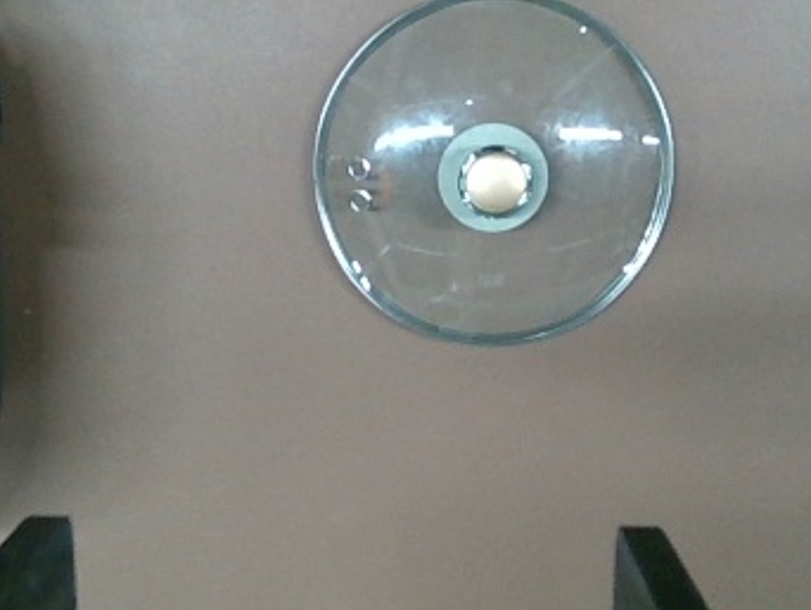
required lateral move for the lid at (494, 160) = right
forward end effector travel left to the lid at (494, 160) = 41.1 centimetres
